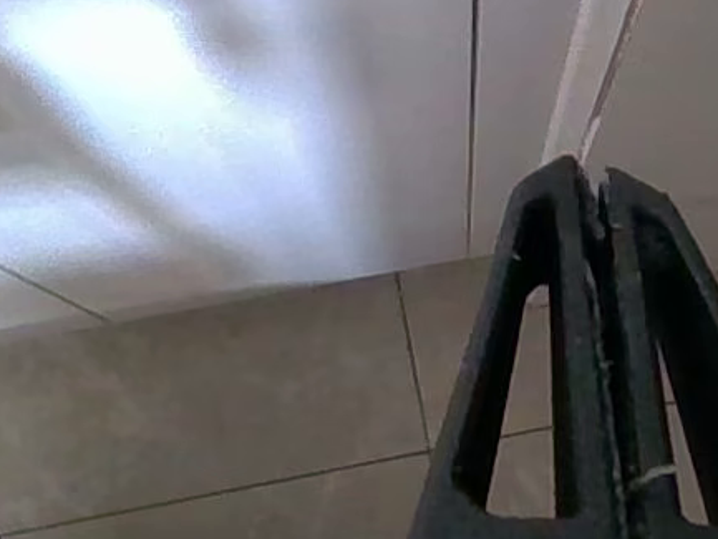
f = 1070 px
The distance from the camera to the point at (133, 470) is 132.5 cm.
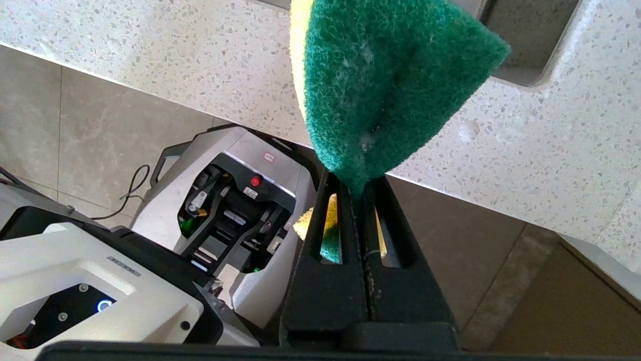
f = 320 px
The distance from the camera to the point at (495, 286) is 143.9 cm.
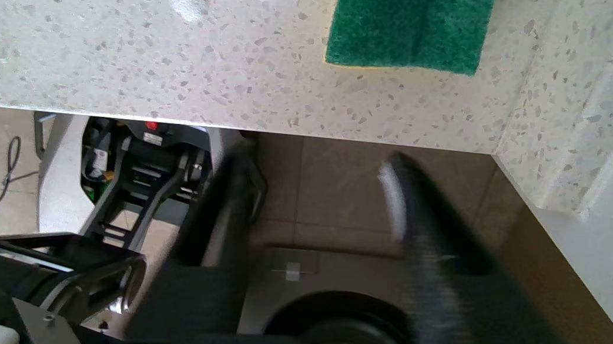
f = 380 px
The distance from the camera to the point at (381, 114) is 17.9 cm.
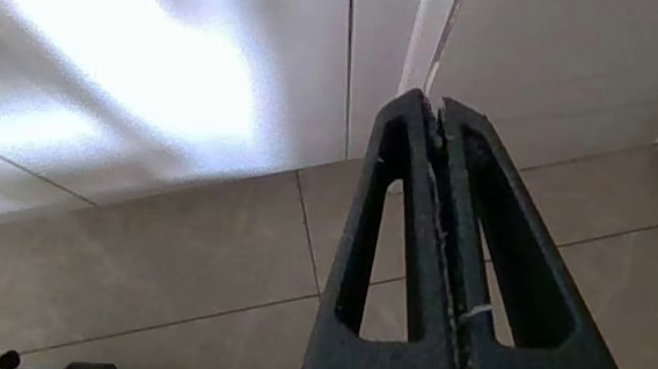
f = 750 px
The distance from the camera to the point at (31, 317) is 130.2 cm.
